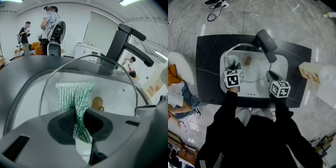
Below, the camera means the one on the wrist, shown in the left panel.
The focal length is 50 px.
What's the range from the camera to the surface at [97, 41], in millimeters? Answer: 1929 millimeters
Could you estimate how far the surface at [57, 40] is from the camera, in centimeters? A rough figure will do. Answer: 68 centimeters
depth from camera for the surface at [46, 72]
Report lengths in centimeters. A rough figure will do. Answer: 9 centimeters
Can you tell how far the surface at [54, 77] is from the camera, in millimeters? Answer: 109 millimeters
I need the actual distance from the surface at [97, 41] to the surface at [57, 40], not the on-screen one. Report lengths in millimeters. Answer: 2103 millimeters
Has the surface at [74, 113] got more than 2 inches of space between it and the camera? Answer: Yes
